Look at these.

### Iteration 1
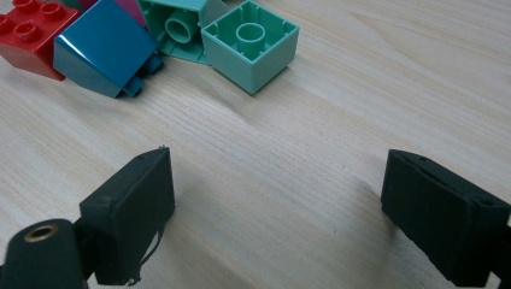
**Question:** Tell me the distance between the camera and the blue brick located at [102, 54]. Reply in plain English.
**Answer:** The blue brick located at [102, 54] lies at roughly 112 millimeters from the camera.

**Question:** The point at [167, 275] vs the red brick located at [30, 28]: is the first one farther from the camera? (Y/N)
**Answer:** N.

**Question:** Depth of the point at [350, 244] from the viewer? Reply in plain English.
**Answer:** Measured from the camera, the point at [350, 244] is 95 millimeters away.

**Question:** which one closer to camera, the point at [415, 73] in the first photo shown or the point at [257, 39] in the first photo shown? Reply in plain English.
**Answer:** Of the point at [257, 39] in the first photo shown and the point at [415, 73] in the first photo shown, the one nearer the lens is the point at [257, 39] in the first photo shown.

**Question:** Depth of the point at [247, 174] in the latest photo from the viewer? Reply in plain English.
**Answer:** The distance between the camera and the point at [247, 174] in the latest photo comes out to 109 millimeters.


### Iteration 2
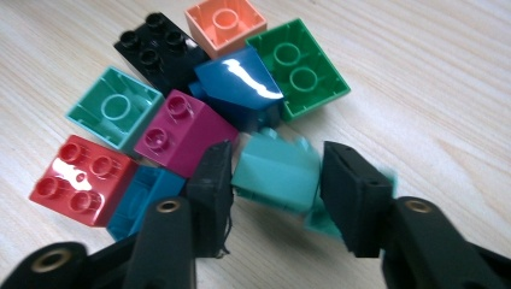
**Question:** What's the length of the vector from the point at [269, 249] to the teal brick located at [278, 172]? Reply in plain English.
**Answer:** The point at [269, 249] and the teal brick located at [278, 172] sit about 52 millimeters from each other.

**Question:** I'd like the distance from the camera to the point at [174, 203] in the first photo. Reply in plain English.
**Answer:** The camera sees the point at [174, 203] in the first photo at a depth of 98 millimeters.

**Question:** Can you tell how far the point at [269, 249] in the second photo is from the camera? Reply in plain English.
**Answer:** The distance between the camera and the point at [269, 249] in the second photo comes out to 122 millimeters.

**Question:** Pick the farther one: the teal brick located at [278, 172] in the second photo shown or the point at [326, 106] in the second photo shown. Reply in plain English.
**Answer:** When the teal brick located at [278, 172] in the second photo shown and the point at [326, 106] in the second photo shown are compared by camera distance, the farther is the point at [326, 106] in the second photo shown.

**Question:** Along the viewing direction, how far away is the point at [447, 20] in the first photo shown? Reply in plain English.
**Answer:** From where the picture was taken, the point at [447, 20] in the first photo shown is about 156 millimeters away.

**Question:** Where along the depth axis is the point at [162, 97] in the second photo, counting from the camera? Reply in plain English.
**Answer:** The distance from the camera to the point at [162, 97] in the second photo is 122 millimeters.

